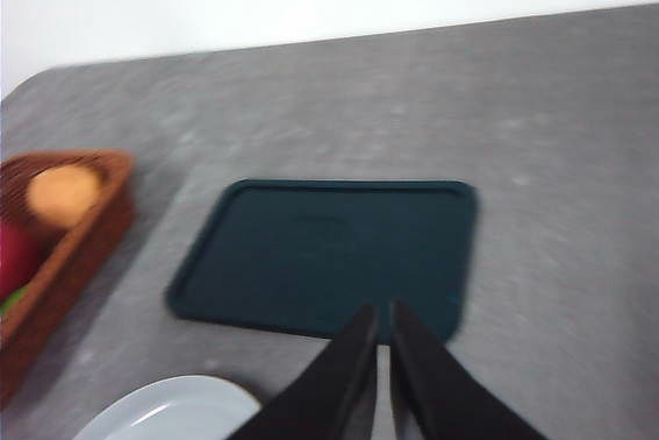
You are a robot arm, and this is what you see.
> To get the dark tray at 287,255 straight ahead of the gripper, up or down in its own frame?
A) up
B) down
B
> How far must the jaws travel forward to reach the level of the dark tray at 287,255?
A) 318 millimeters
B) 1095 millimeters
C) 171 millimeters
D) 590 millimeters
A
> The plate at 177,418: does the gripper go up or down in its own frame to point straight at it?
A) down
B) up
A
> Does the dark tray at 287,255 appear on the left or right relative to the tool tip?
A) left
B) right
A
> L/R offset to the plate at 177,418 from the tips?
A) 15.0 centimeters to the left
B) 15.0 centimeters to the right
A
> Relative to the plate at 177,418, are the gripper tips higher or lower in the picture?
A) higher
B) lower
A
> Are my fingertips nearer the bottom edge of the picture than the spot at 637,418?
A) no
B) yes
A
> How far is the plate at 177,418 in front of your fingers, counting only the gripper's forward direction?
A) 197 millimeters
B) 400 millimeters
A
